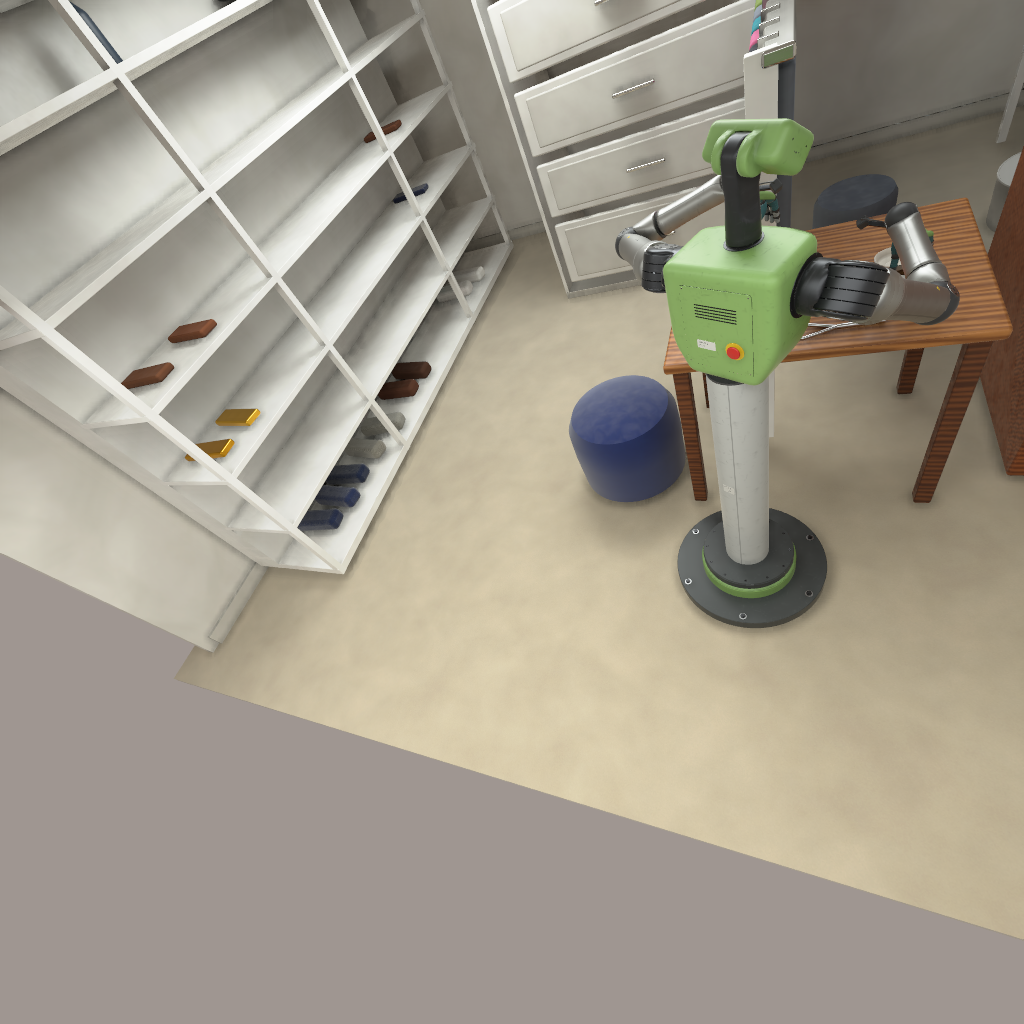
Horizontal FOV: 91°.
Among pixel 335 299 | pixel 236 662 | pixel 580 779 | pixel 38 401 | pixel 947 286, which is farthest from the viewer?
pixel 335 299

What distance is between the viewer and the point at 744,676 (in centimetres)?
180.7

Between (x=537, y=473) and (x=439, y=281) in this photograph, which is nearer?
(x=537, y=473)

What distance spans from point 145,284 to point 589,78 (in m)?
2.456

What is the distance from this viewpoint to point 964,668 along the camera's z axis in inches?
62.36

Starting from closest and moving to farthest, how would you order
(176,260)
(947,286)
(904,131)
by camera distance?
1. (947,286)
2. (176,260)
3. (904,131)

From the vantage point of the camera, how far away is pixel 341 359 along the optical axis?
2.796 m

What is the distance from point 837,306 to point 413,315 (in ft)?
9.680

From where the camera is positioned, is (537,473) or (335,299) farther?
(335,299)

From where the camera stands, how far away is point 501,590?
2.429 m

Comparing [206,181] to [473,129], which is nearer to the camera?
[206,181]

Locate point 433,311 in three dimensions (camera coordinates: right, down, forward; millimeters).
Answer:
(-668, -1705, 4274)

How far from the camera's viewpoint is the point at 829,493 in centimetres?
209.3

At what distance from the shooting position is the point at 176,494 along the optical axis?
2554mm

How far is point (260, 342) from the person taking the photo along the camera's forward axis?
290.5 cm

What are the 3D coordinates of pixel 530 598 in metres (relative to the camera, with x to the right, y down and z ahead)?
(0.086, 0.403, 2.341)

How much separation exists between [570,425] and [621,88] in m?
1.838

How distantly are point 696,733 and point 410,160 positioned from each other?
450.1 centimetres

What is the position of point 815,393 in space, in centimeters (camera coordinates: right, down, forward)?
(146.0, -57.0, 241.7)

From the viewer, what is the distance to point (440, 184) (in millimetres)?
3627

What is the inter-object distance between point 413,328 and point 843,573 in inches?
110.03

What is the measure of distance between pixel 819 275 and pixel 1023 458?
147.2cm

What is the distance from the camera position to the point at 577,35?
2.496 metres
